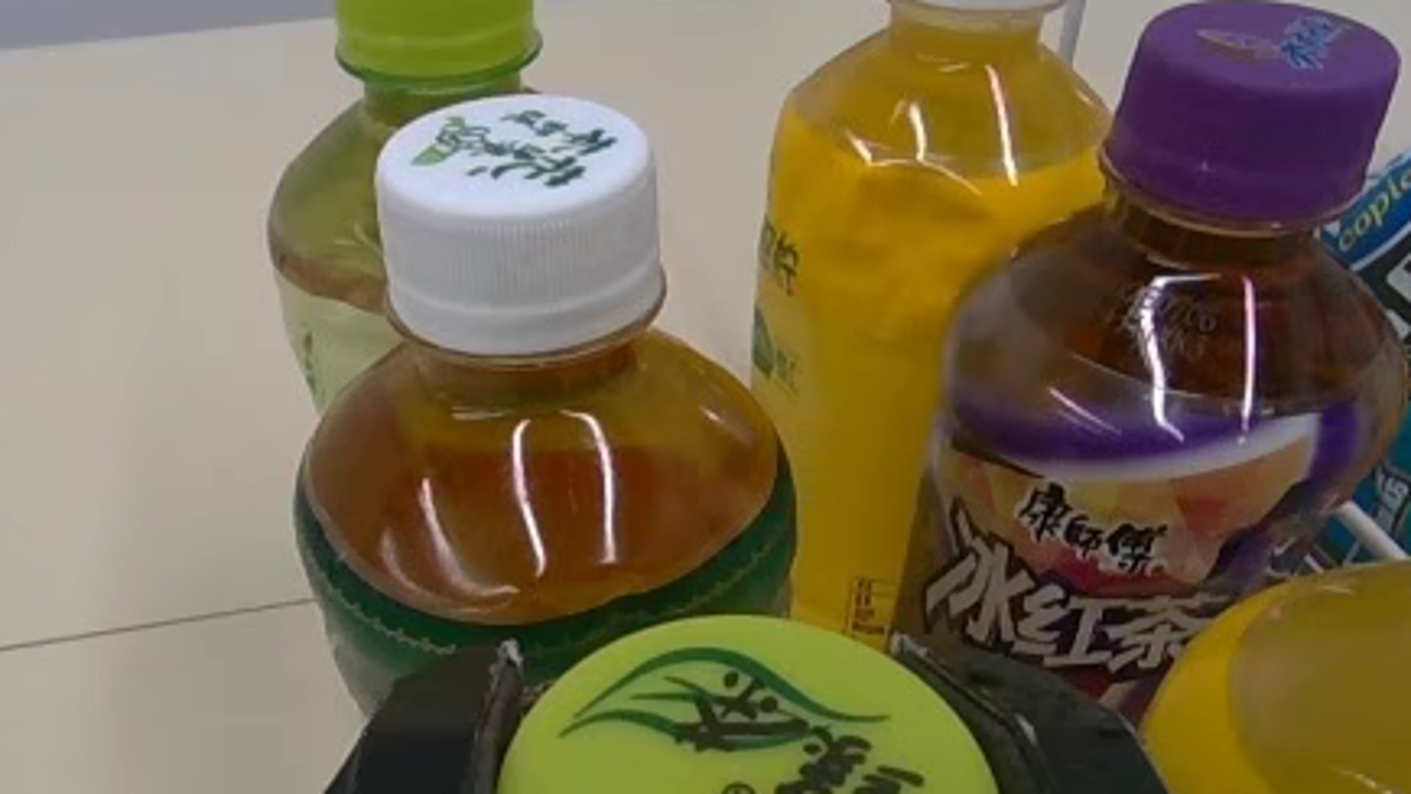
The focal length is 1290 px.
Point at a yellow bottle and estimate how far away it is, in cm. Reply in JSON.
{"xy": [944, 135], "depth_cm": 20.5}
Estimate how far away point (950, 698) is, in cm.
8.7
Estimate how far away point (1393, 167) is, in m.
0.28
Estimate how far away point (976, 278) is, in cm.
18.7
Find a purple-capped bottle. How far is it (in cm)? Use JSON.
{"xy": [1175, 379], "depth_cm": 15.7}
